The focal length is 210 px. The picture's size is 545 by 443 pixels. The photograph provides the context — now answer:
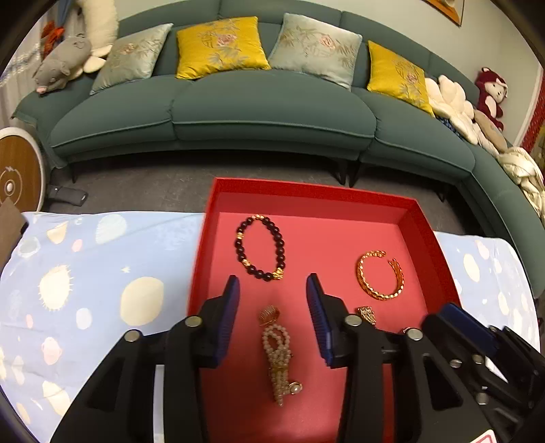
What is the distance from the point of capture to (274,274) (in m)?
0.189

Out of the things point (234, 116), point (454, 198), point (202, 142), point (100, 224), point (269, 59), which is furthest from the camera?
point (454, 198)

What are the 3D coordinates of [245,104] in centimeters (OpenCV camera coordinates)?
(-8.6, -38.5, 56.7)

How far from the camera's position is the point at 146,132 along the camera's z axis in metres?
0.570

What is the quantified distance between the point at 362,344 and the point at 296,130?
2.144ft

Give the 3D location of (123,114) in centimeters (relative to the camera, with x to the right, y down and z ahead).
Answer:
(-52.9, -40.2, 51.9)

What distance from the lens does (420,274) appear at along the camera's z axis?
202 millimetres

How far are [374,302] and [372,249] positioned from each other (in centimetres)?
6.4

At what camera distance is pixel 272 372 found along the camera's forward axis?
12.9 centimetres

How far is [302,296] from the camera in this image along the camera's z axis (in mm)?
184

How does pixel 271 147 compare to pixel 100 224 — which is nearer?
pixel 100 224

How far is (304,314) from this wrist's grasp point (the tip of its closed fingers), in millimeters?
65

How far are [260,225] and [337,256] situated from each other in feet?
0.289

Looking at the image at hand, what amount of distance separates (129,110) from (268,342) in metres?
0.800

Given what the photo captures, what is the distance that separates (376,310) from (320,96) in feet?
2.302

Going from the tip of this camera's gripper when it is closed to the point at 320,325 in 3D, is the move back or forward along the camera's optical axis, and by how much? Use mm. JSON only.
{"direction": "back", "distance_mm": 45}

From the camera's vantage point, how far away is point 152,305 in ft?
0.518

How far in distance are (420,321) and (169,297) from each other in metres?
0.256

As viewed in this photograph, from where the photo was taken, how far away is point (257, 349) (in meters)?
0.150

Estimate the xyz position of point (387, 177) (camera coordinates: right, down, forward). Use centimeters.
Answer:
(63.1, -28.4, 102.4)

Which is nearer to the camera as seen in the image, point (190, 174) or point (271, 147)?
point (271, 147)

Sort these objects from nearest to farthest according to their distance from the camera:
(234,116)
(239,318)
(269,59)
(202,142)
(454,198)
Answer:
(239,318) → (234,116) → (202,142) → (269,59) → (454,198)

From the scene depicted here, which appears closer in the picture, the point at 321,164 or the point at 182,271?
the point at 182,271

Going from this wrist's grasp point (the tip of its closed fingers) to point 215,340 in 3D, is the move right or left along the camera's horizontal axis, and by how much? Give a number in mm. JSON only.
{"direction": "left", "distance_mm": 23}

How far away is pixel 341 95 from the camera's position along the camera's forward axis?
2.138ft

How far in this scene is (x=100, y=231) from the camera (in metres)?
0.191

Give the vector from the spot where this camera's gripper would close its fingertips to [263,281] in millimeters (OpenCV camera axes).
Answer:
(-9, 13, 58)
